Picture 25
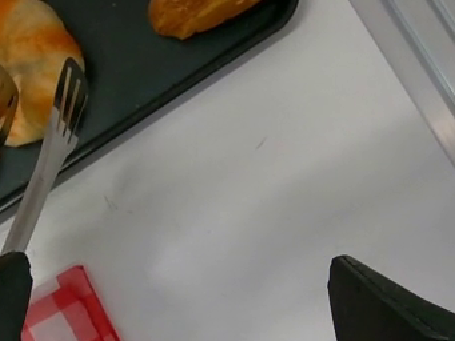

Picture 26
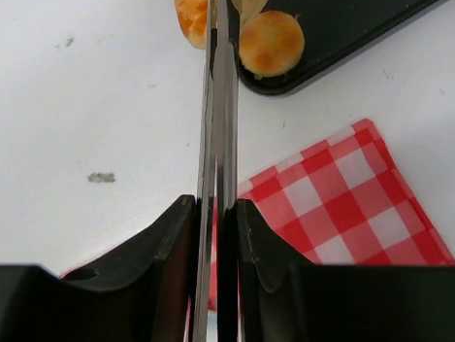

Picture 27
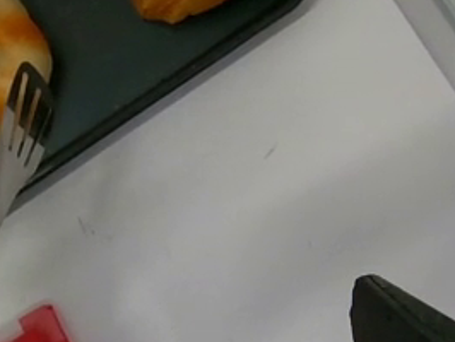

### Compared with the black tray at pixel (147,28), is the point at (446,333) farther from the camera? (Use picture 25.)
No.

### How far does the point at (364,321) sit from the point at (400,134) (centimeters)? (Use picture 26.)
38.3

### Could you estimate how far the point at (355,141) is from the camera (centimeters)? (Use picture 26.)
36.7

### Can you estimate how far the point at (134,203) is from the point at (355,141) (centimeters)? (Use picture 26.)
23.5

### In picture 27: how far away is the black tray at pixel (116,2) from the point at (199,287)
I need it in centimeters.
18.7

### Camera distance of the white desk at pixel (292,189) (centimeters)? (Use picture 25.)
38.7

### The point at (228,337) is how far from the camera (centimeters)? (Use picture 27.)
38.9

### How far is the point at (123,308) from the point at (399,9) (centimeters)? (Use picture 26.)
42.5

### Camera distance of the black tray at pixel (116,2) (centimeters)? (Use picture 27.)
42.7

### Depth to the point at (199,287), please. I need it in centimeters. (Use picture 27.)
39.5

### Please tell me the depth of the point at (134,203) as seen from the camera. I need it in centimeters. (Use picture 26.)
40.7

